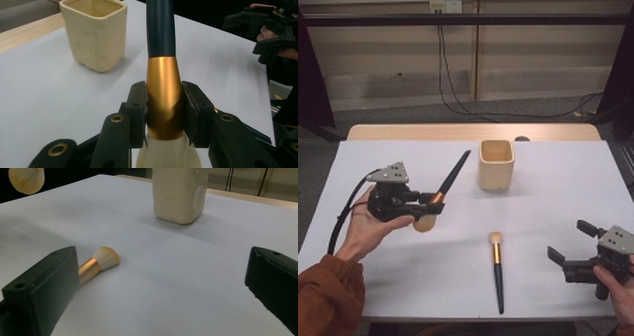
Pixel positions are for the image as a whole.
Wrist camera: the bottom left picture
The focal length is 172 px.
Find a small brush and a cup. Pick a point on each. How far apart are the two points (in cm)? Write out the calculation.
Small brush: at (99, 261), depth ≈ 22.0 cm
Cup: at (180, 188), depth ≈ 27.3 cm
Gap across the image ≈ 15.9 cm
Depth gap = 27.3 - 22.0 = 5.3 cm
Total distance = √(gap across the image² + depth gap²) = √(15.9² + 5.3²) = 16.8 cm
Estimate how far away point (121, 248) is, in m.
0.270
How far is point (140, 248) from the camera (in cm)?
26.7
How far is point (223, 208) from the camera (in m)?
0.363
